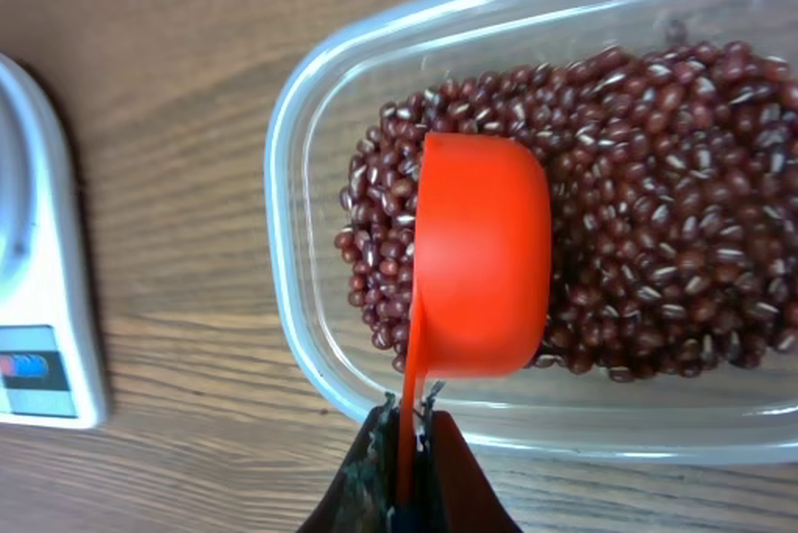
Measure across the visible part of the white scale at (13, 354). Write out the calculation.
Real size ≈ 20.6 cm
Edge pixels: (17, 66), (17, 422)
Apparent size = 422 - 66 = 356 px
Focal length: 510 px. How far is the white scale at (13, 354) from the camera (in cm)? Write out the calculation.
Distance from the camera = focal length × real size / apparent size = 510 × 20.6 / 356 = 29.5 cm
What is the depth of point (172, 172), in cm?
25.9
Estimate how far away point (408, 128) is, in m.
0.17
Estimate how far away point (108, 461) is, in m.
0.29
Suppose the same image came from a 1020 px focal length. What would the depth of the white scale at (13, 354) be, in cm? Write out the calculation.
Distance from the camera = focal length × real size / apparent size = 1020 × 20.6 / 356 = 59.0 cm
